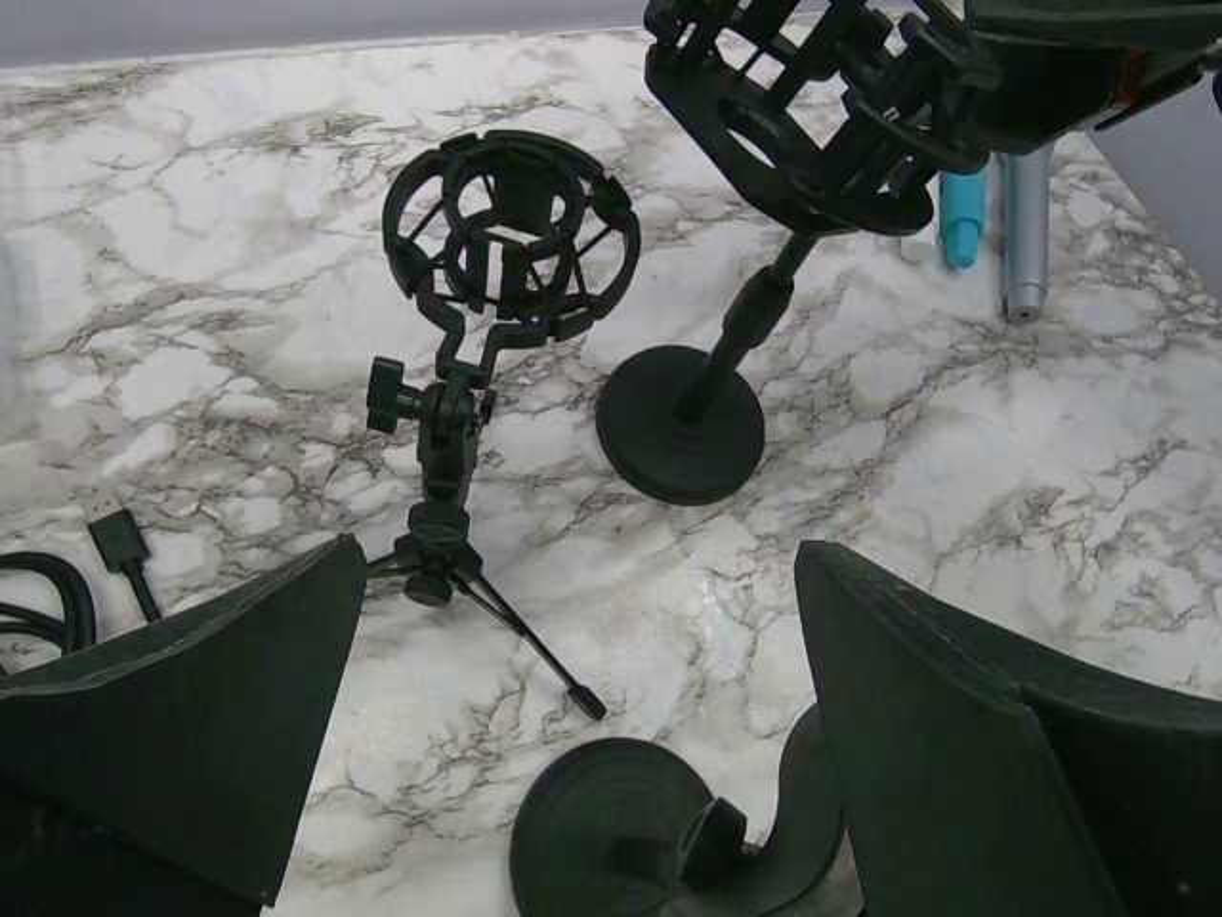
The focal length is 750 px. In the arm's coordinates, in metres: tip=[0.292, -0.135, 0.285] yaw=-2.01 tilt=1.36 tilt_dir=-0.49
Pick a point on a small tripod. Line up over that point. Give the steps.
Small tripod: at (531, 172)
Going straight down, the gripper lands at: (485, 741)
Error right in the picture ≈ -0.011 m (measured in the arm's xy plane; from this camera angle, the point appears right of the landing spot)
Error up in the picture ≈ 0.179 m
Picture right, in the arm's axes = (cos(yaw), sin(yaw)) = (cos(-2.01), sin(-2.01)) = (-0.425, -0.905)
Picture up, in the arm's axes = (-sin(yaw), cos(yaw)) = (0.905, -0.425)
Move = error right × picture right + error up × picture up = -0.011 × (-0.425, -0.905) + 0.179 × (0.905, -0.425) = (0.167, -0.066) m
New position = tip + move = (0.292, -0.135) + (0.167, -0.066) = (0.459, -0.201) m
Length of the move = √(0.167² + (-0.066)²) = 0.180 m
Lined up already (within 0.02 m)? 0.180 ≥ 0.02, so no
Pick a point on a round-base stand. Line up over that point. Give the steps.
Round-base stand: at (680, 463)
Going straight down, the gripper lands at: (485, 741)
Error right in the picture ≈ 0.104 m
Error up in the picture ≈ 0.162 m
Picture right, in the arm's axes = (cos(yaw), sin(yaw)) = (cos(-2.01), sin(-2.01)) = (-0.425, -0.905)
Picture up, in the arm's axes = (-sin(yaw), cos(yaw)) = (0.905, -0.425)
Move = error right × picture right + error up × picture up = 0.104 × (-0.425, -0.905) + 0.162 × (0.905, -0.425) = (0.102, -0.163) m
New position = tip + move = (0.292, -0.135) + (0.102, -0.163) = (0.394, -0.298) m
Length of the move = √(0.102² + (-0.163)²) = 0.192 m
Lined up already (within 0.02 m)? 0.192 ≥ 0.02, so no
